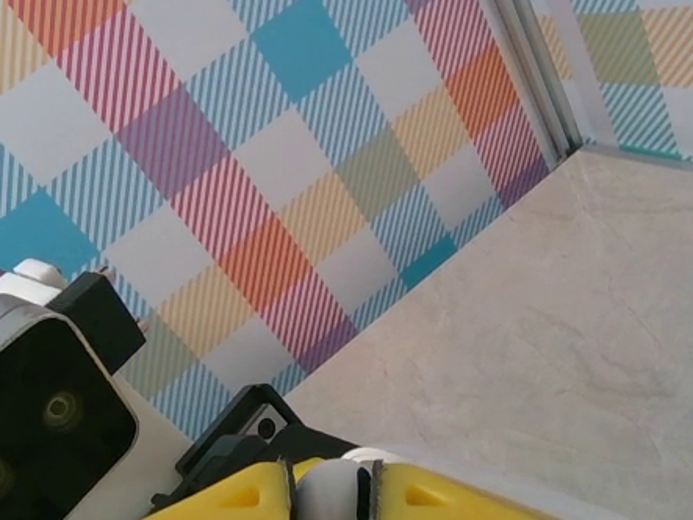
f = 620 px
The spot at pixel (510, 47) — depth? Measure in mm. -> 774 millimetres
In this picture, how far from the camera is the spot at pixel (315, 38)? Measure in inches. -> 26.4 inches
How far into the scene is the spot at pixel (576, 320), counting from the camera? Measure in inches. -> 22.8 inches
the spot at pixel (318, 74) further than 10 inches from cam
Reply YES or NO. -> YES
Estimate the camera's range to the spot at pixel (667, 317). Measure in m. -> 0.532 metres
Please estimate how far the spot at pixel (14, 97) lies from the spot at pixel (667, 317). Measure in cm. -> 62.0 centimetres
